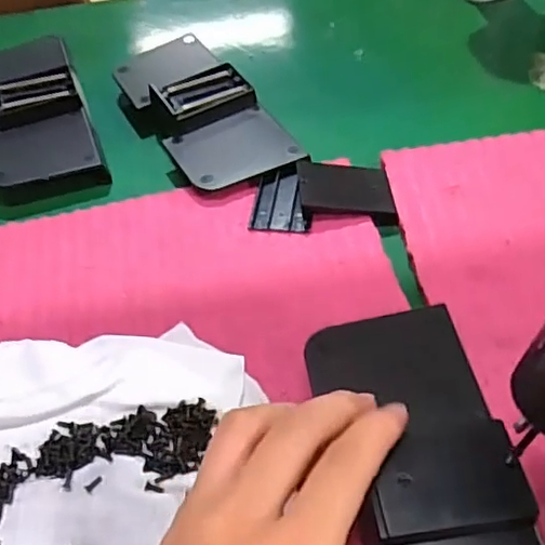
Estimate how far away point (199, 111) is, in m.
0.414
